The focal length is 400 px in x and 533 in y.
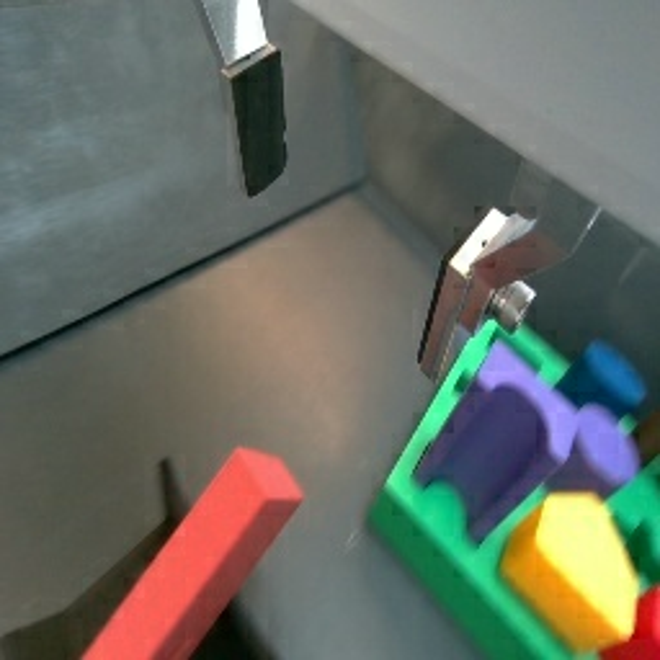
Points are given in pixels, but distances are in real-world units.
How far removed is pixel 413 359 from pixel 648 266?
0.821 ft

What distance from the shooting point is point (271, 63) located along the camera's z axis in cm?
14.3

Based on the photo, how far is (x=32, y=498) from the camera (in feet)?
0.94

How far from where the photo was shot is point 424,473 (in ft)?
0.99

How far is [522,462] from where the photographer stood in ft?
0.83

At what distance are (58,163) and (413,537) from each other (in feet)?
1.26

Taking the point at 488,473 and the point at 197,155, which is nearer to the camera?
the point at 488,473

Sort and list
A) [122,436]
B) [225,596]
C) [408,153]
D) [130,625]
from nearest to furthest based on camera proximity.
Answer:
[130,625]
[225,596]
[122,436]
[408,153]

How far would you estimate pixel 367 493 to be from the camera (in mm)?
352

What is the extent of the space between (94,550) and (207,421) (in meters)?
0.11

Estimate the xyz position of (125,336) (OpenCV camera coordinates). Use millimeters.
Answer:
(-184, 4, 374)

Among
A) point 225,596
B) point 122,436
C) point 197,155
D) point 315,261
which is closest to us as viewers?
point 225,596

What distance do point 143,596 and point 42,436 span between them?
0.629 ft

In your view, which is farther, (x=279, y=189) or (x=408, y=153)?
(x=408, y=153)

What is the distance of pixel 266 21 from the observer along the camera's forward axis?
19.39 inches

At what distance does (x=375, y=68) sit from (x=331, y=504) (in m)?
0.45

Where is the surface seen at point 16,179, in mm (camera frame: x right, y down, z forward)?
(-257, -95, 335)

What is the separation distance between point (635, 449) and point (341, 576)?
0.28 metres

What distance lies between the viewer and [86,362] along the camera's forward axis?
1.152 ft

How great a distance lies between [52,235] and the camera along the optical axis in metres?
0.35

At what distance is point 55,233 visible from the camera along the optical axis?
35.1 cm

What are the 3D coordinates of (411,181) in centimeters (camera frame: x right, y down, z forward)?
(12.4, -15.5, 56.0)

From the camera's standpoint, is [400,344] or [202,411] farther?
[400,344]
